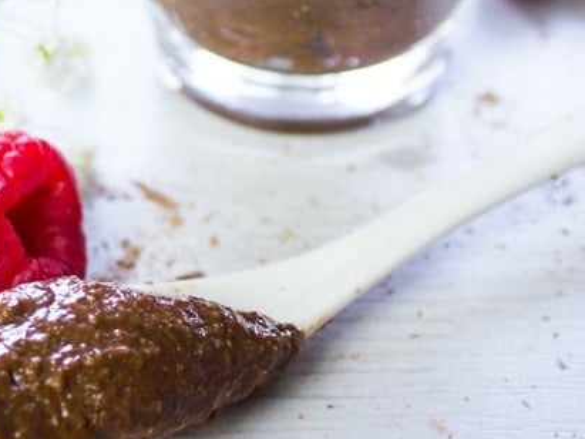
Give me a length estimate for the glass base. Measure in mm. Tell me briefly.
Approximately 35 millimeters.

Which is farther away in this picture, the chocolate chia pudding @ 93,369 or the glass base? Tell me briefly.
I think the glass base.

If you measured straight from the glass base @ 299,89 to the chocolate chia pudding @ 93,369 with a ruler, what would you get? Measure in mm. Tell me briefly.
The distance is about 65 millimeters.

